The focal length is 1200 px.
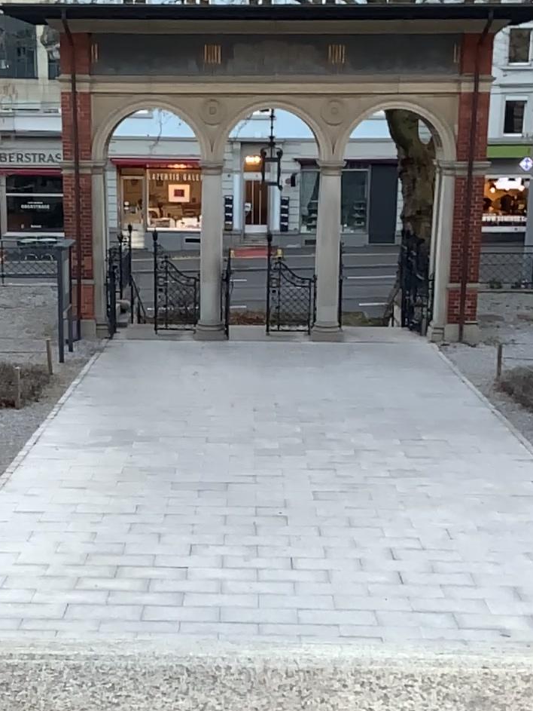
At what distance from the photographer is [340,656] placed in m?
3.56

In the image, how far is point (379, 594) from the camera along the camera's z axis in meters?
4.31

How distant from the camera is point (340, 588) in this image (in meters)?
4.37

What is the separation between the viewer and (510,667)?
3.49 metres
